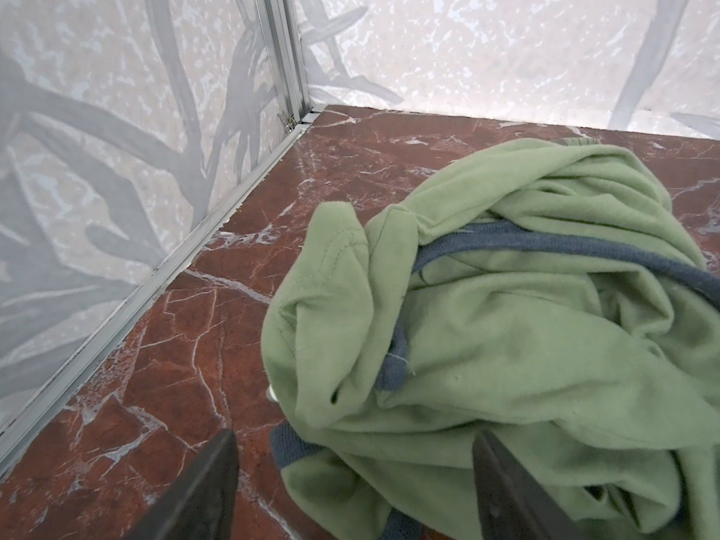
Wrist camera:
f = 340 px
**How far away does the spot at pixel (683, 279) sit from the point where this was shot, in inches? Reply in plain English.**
The spot at pixel (683, 279) appears at a camera distance of 4.9 in.

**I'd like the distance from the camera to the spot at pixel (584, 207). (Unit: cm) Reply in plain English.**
The depth of the spot at pixel (584, 207) is 13.9 cm.

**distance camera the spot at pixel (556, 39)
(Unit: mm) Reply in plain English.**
Relative to the camera, the spot at pixel (556, 39) sits at a depth of 334 mm.

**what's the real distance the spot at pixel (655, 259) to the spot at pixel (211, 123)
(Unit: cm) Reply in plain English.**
As the crow flies, the spot at pixel (655, 259) to the spot at pixel (211, 123) is 38.4 cm.

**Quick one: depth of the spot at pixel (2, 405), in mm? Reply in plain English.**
In this image, the depth of the spot at pixel (2, 405) is roughly 237 mm.

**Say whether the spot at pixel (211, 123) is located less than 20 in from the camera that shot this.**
yes

